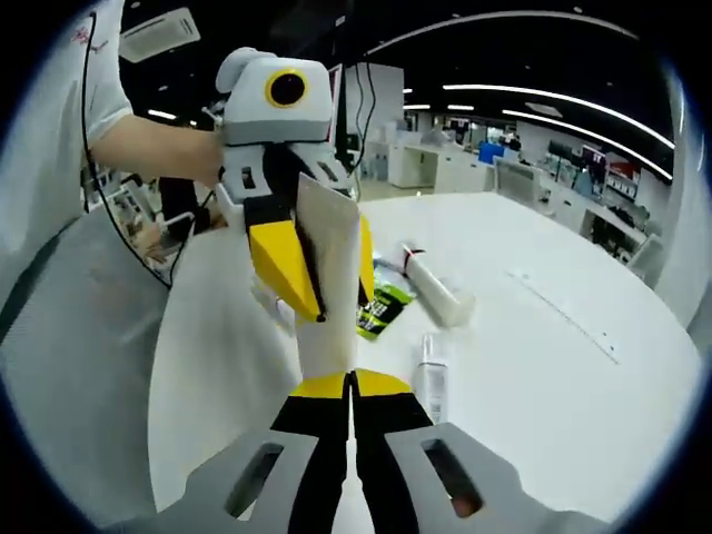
[request] Checking: how far is the surface at 382,132 from my camera right now?
A) 219.0 cm B) 363.4 cm
[reply] B)
[request] What distance is there between the surface at 478,376 and the surface at 305,170?
A) 25.3 cm B) 11.9 cm
[reply] A)
[request] For this image, determine the depth of the surface at 373,145.
A) 393.2 cm B) 192.0 cm
[reply] A)
[request] How far away does the surface at 478,376 sit from the point where this was shot?
A) 39.2 cm B) 20.7 cm
[reply] B)
[request] i need the depth for the surface at 305,170
A) 14.5 cm B) 58.4 cm C) 29.1 cm
[reply] A)
[request] Tell me which of the surface at 537,277 and the surface at 502,215 sits nearer to the lens.
A) the surface at 502,215 B) the surface at 537,277
[reply] B)
[request] Please determine how far apart the surface at 382,132 and the surface at 502,215 are.
A) 370.6 cm B) 181.0 cm C) 759.0 cm
[reply] A)
